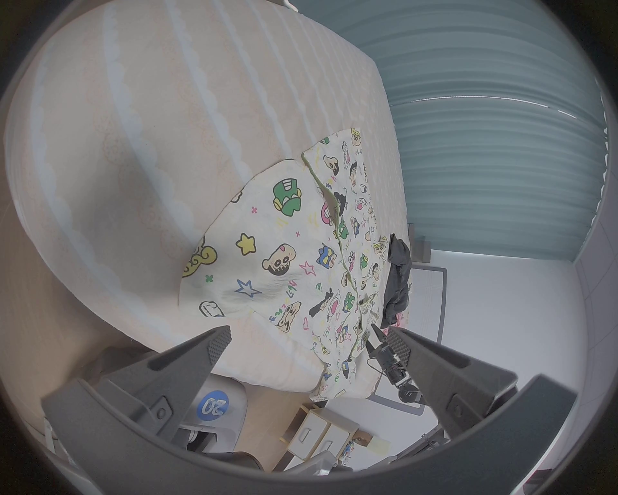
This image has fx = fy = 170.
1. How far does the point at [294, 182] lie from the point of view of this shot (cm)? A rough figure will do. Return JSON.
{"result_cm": 21}
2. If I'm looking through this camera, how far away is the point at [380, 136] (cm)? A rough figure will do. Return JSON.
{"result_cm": 61}
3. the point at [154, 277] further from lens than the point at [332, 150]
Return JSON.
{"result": false}
